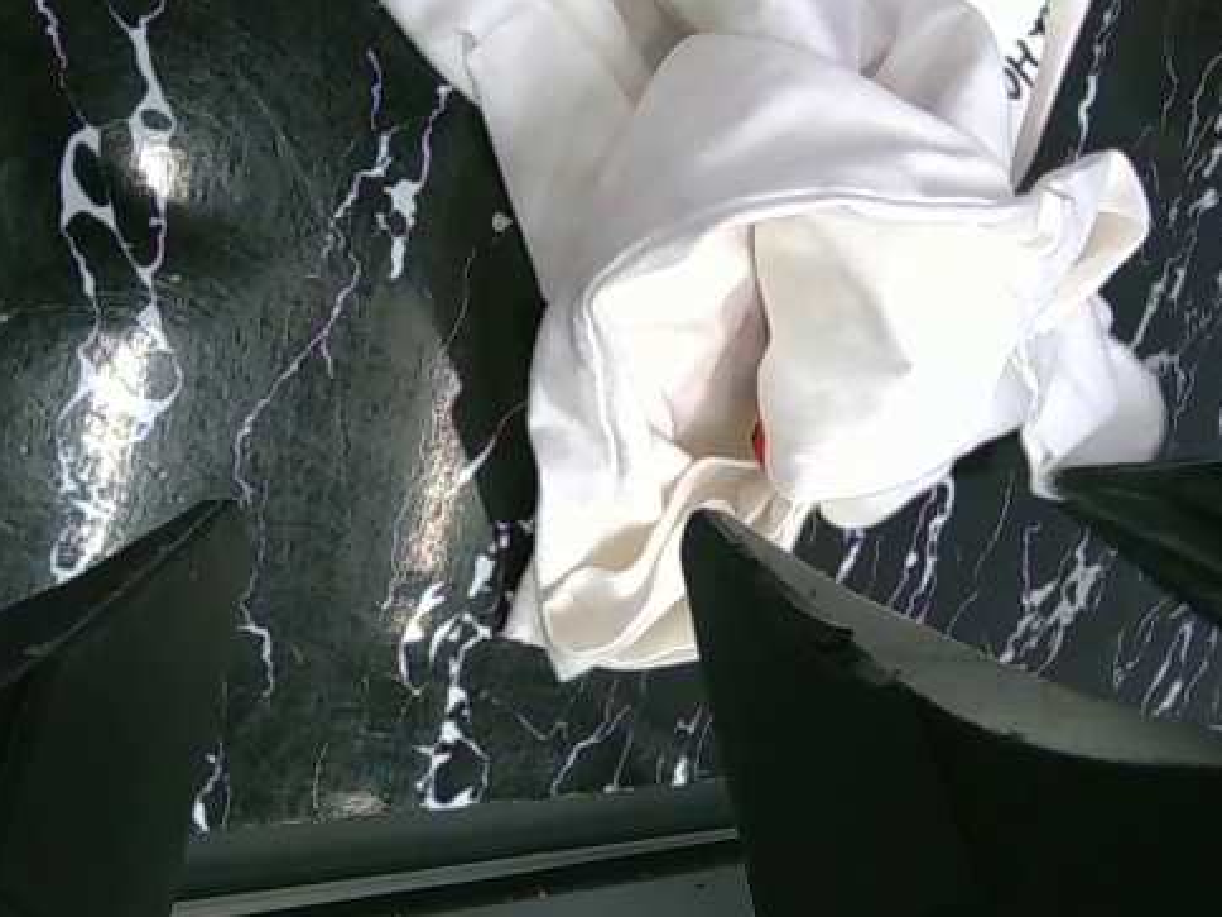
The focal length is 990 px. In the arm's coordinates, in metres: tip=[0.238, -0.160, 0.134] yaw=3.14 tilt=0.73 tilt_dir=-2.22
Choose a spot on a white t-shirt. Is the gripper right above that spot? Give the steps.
White t-shirt: pixel (751, 170)
Where the gripper would land: (236, 349)
Error right in the picture: about 0.101 m
Error up in the picture: about 0.048 m
Picture right, in the arm's axes = (cos(yaw), sin(yaw)) = (cos(3.14), sin(3.14)) = (-1.000, 0.002)
Picture up, in the arm's axes = (-sin(yaw), cos(yaw)) = (-0.002, -1.000)
Move = error right * picture right + error up * picture up = 0.101 * (-1.000, 0.002) + 0.048 * (-0.002, -1.000) = (-0.101, -0.048) m
Target = tip + move = (0.238, -0.160) + (-0.101, -0.048) = (0.137, -0.208) m
Length of the move = sqrt((-0.101)^2 + (-0.048)^2) = 0.112 m
Lined up (within 0.02 m)? 0.112 >= 0.02, so no
